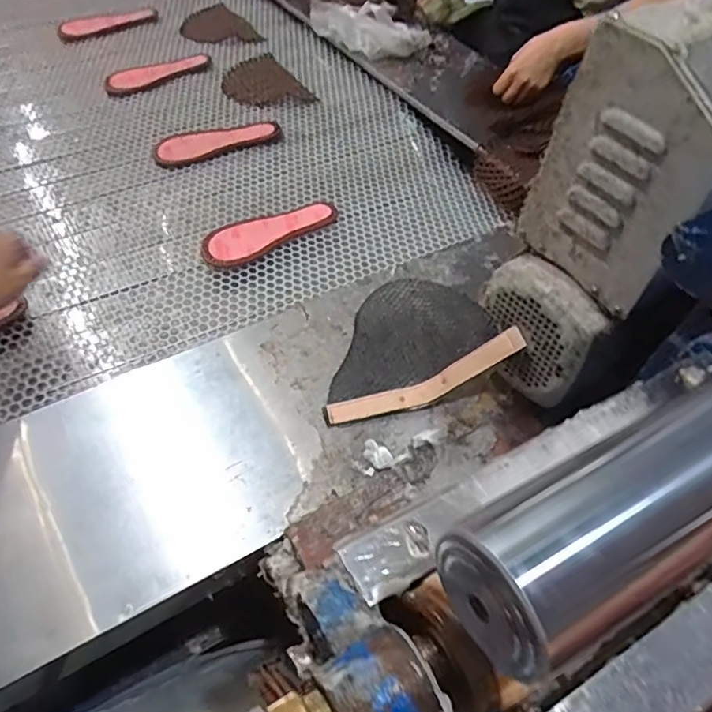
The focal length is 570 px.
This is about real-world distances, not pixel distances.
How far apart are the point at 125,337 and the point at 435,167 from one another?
0.62m

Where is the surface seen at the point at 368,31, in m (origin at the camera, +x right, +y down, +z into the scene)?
(0.021, -0.620, 1.086)

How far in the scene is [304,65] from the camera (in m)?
1.16

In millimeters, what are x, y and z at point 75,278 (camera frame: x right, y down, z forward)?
(-401, -111, 781)

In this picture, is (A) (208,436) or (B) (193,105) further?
(B) (193,105)

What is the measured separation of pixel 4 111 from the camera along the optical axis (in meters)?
0.98

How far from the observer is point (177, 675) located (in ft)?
1.87

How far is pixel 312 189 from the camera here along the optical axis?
37.07 inches

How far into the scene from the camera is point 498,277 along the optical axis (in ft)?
1.93

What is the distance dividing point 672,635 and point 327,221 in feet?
2.40

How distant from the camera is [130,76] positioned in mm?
1065

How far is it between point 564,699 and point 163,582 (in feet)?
1.24

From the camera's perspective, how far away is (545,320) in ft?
1.83

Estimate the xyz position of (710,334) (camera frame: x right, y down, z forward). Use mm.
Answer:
(222, -14, 378)

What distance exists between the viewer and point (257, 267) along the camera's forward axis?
81.0 centimetres

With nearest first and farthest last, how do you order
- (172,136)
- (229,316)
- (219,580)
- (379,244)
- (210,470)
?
(219,580) → (210,470) → (229,316) → (379,244) → (172,136)

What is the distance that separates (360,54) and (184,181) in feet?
1.64

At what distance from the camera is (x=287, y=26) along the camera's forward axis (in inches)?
50.52

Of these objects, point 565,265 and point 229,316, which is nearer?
point 565,265

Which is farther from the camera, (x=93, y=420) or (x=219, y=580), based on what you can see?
(x=93, y=420)

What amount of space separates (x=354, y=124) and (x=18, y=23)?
0.95m

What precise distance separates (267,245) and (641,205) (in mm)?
517

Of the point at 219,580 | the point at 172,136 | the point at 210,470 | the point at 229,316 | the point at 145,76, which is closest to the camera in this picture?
the point at 219,580
